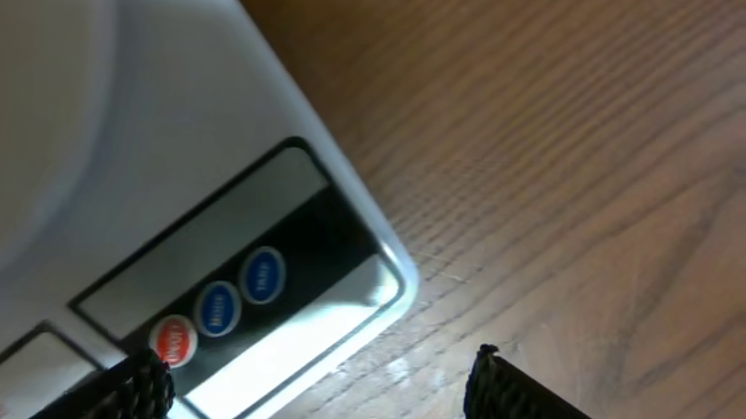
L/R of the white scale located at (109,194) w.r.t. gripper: Left
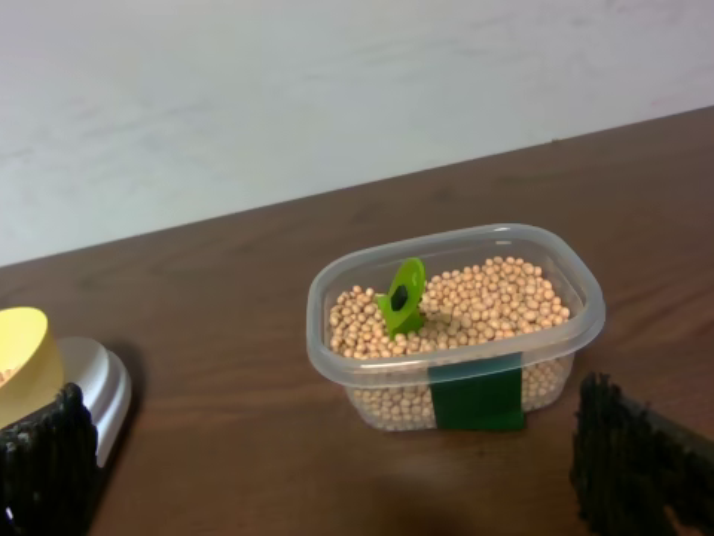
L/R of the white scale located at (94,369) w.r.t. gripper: Left
